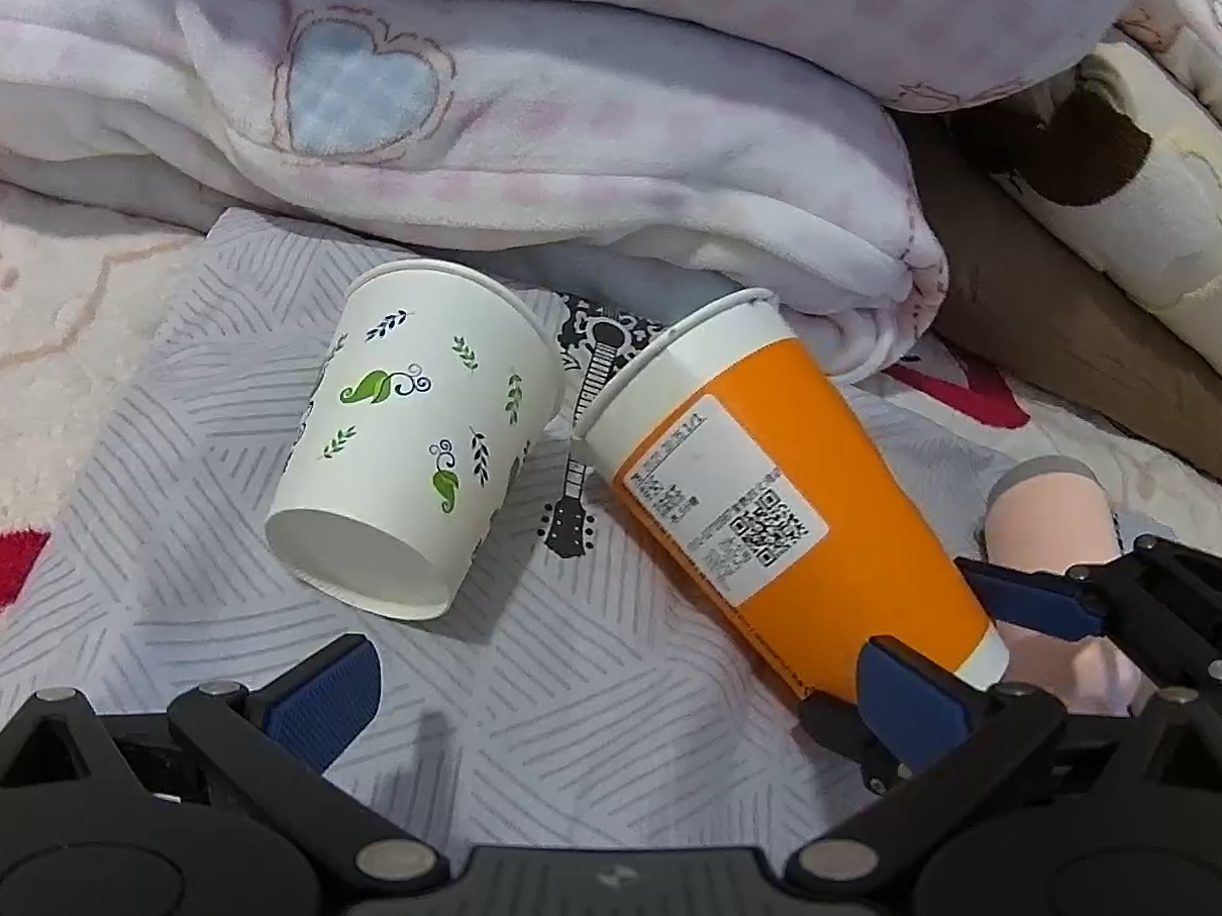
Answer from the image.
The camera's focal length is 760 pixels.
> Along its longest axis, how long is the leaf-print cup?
approx. 9.8 cm
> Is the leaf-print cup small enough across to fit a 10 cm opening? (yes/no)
yes
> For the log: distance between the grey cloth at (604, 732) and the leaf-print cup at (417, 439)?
approx. 9.7 cm
